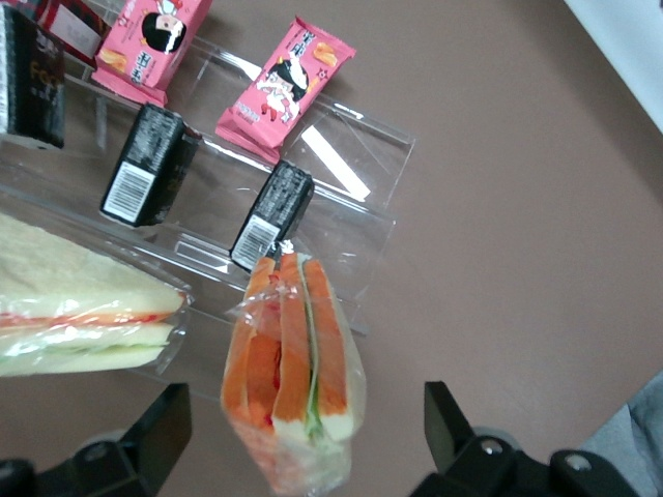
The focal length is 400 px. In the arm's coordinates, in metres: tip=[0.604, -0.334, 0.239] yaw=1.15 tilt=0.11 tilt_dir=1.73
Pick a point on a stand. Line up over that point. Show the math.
Stand: pixel (357, 211)
Going straight down, the gripper lands at: (310, 386)
Error right in the picture ≈ 0.054 m
Error up in the picture ≈ 0.073 m
Picture right, in the arm's axes = (cos(yaw), sin(yaw)) = (cos(1.15), sin(1.15)) = (0.408, 0.913)
Picture up, in the arm's axes = (-sin(yaw), cos(yaw)) = (-0.913, 0.408)
Move = error right × picture right + error up × picture up = 0.054 × (0.408, 0.913) + 0.073 × (-0.913, 0.408) = (-0.045, 0.079) m
Target = tip + move = (0.604, -0.334) + (-0.045, 0.079) = (0.559, -0.255) m
Distance to move = √((-0.045)² + 0.079²) = 0.091 m
Lined up before moving (within 0.02 m)? 0.091 ≥ 0.02, so no
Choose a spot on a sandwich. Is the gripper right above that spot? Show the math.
Sandwich: pixel (295, 384)
Going straight down, the gripper lands at: (310, 386)
Error right in the picture ≈ -0.005 m
Error up in the picture ≈ 0.000 m
Picture right, in the arm's axes = (cos(yaw), sin(yaw)) = (cos(1.15), sin(1.15)) = (0.408, 0.913)
Picture up, in the arm's axes = (-sin(yaw), cos(yaw)) = (-0.913, 0.408)
Move = error right × picture right + error up × picture up = -0.005 × (0.408, 0.913) + 0.000 × (-0.913, 0.408) = (-0.002, -0.005) m
Target = tip + move = (0.604, -0.334) + (-0.002, -0.005) = (0.602, -0.339) m
Distance to move = √((-0.002)² + (-0.005)²) = 0.005 m
Lined up (within 0.02 m)? 0.005 < 0.02, so yes
